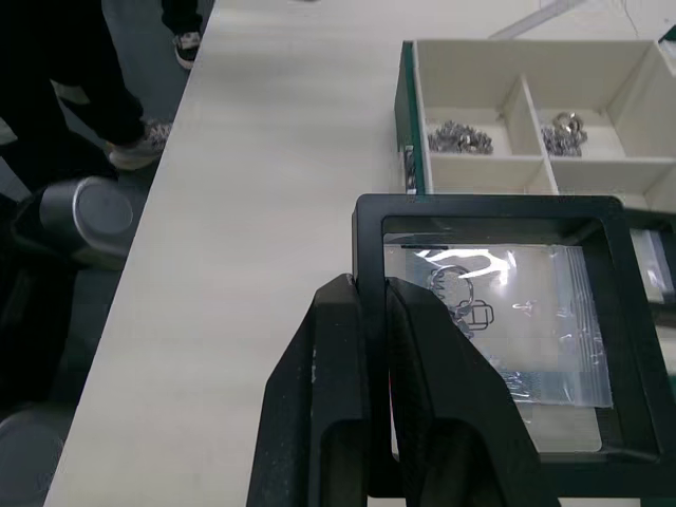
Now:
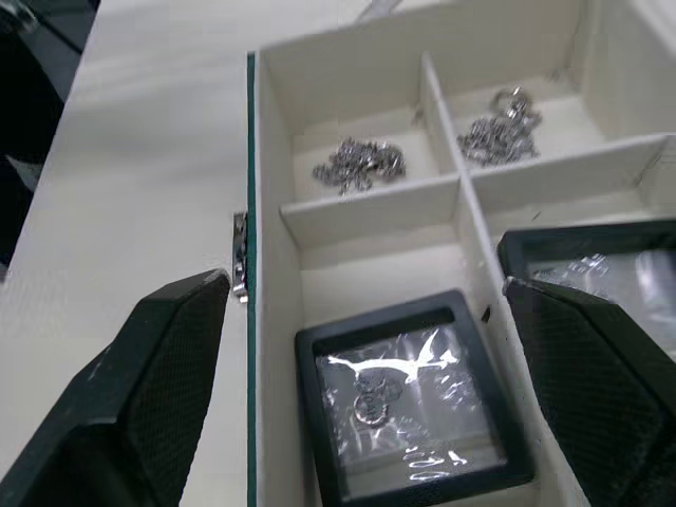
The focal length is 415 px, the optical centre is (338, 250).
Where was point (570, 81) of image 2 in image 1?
[609, 117]
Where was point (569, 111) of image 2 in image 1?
[606, 137]
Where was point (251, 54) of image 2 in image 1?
[409, 42]
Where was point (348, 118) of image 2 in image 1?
[450, 106]
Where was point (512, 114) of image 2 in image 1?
[569, 130]
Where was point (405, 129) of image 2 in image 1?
[490, 123]
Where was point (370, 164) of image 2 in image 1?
[468, 141]
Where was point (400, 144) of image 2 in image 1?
[487, 133]
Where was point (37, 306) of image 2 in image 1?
[190, 194]
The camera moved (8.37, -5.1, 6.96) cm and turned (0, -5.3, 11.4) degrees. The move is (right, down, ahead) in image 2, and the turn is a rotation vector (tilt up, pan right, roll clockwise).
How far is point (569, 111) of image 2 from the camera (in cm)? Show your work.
Match in image 1: (606, 137)
Lens distortion: small
Without the rotation = (606, 137) rotated by (0, 5.3, -11.4) degrees = (633, 72)
Shift in x = 633 - 569 = 64 px
Pixels from centre = 633 - 338 = 295 px
Depth = (focal length * move right - pixels from centre * move ahead) / shift = (415 * 8.37 - 295 * 6.96) / 64 = (3473.55 - 2053.2) / 64 = 1420.35 / 64 = 22.2 cm
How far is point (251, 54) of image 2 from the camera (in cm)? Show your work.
Match in image 1: (409, 42)
Lens distortion: small
Without the rotation = (409, 42) rotated by (0, 5.3, -11.4) degrees = (405, 25)
Shift in x = 405 - 251 = 154 px
Pixels from centre = 405 - 338 = 67 px
Depth = (focal length * move right - pixels from centre * move ahead) / shift = (415 * 8.37 - 67 * 6.96) / 154 = (3473.55 - 466.32) / 154 = 3007.23 / 154 = 19.5 cm
